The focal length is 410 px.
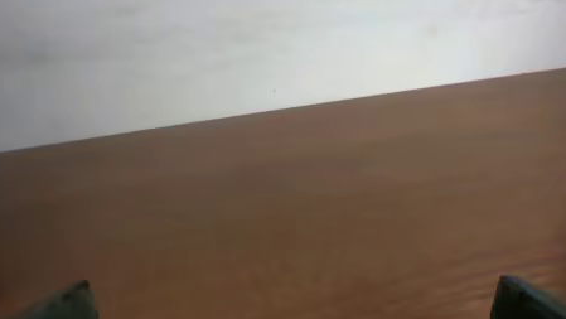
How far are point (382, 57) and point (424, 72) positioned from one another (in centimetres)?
8.5

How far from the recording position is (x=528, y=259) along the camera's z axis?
33.6 cm

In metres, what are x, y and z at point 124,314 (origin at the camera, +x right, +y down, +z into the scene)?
(-0.121, 0.118, 0.316)

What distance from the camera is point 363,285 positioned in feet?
1.067

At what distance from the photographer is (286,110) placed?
25.18 inches

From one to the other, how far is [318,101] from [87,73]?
0.336 metres

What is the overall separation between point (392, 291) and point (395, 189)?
0.471ft

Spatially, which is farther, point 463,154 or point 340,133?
point 340,133

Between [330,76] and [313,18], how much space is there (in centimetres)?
9.4

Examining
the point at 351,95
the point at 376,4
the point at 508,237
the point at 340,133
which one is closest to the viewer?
the point at 508,237

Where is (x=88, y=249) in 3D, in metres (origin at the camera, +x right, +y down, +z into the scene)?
(-0.180, 0.083, 0.387)

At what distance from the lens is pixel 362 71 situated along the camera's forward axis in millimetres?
649

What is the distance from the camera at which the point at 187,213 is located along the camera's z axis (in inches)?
16.67

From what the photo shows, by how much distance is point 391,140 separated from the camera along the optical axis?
0.531 meters

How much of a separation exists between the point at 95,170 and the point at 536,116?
601 millimetres

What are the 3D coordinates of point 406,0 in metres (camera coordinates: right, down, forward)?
(0.189, -0.242, 0.613)

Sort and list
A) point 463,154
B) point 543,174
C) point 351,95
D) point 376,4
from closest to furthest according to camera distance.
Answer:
1. point 543,174
2. point 463,154
3. point 376,4
4. point 351,95

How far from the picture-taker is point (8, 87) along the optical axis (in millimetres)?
545

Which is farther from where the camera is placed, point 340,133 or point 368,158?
point 340,133

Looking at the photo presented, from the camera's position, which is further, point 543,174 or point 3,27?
point 3,27

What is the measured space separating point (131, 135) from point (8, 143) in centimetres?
16.5

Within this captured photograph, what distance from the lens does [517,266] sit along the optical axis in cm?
32.9

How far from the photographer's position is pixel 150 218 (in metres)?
0.421
